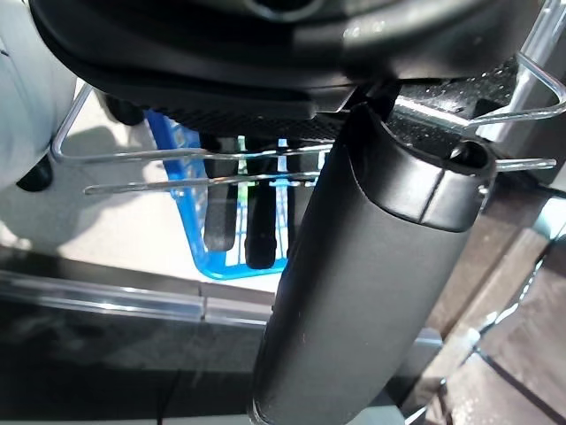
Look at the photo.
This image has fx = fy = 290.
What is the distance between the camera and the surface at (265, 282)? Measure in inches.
25.9in
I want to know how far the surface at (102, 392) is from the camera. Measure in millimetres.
521mm
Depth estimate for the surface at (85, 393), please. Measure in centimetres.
50.9cm
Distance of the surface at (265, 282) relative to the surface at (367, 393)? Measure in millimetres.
599mm
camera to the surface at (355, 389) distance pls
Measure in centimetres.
7.4cm
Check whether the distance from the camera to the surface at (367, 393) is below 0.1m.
yes
